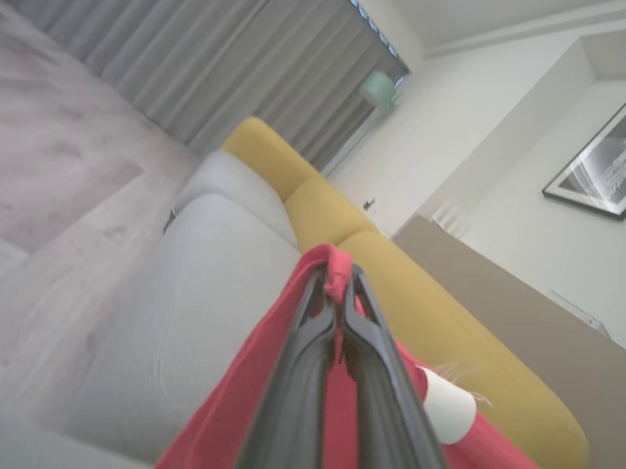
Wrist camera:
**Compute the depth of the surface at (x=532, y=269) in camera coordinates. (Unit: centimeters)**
about 140 centimeters

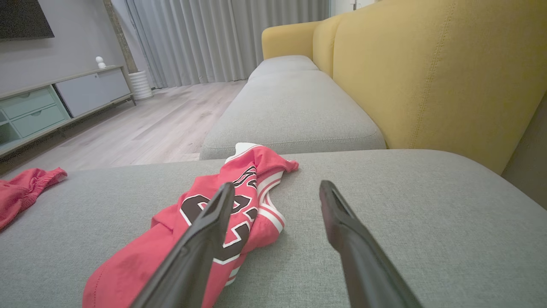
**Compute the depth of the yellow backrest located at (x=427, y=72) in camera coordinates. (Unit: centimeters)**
about 46 centimeters

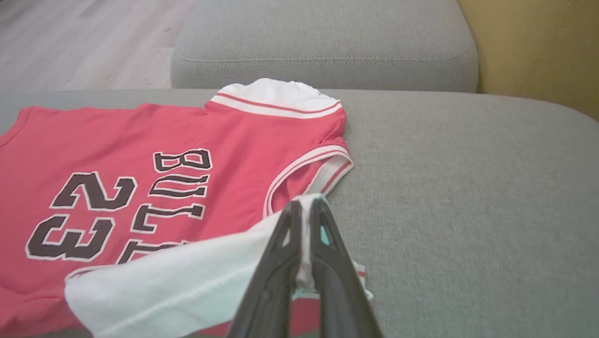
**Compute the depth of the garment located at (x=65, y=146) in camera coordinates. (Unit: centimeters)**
about 31 centimeters

